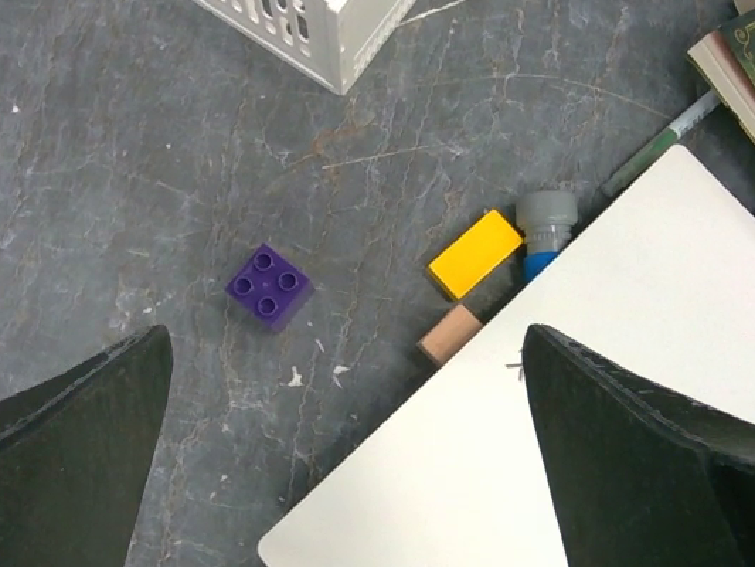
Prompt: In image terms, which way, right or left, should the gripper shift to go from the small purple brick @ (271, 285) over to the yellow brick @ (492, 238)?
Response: Right

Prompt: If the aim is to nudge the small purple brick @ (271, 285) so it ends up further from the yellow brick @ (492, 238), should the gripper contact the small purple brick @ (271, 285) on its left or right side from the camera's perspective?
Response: Right

